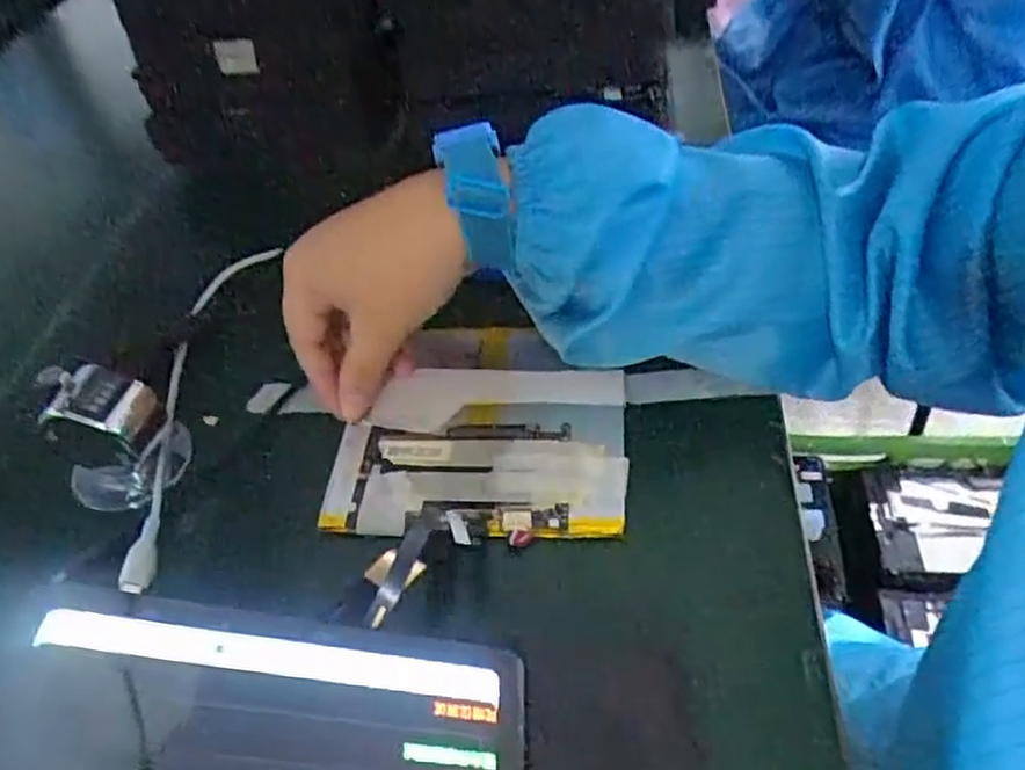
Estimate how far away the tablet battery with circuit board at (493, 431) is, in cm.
36.2
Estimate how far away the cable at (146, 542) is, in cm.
38.8
